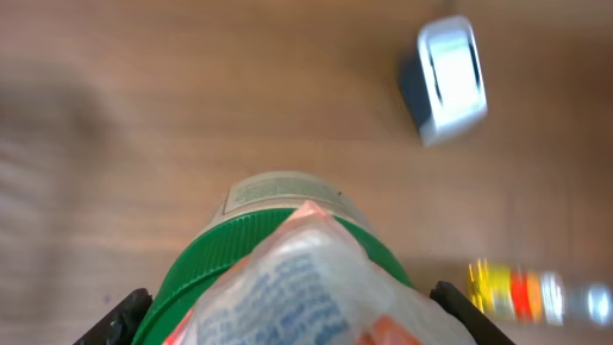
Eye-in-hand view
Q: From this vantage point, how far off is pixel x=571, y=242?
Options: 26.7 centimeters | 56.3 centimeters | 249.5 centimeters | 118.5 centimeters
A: 56.3 centimeters
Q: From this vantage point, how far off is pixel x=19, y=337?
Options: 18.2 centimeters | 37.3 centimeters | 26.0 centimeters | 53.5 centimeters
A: 37.3 centimeters
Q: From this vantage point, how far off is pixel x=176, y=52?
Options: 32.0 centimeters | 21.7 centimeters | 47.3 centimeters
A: 47.3 centimeters
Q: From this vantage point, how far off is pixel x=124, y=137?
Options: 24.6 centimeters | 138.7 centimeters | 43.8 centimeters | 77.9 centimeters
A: 43.8 centimeters
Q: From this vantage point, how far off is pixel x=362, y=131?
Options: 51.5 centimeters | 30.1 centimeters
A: 51.5 centimeters
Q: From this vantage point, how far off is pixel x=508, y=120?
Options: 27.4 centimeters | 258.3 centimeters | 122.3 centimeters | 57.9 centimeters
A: 57.9 centimeters
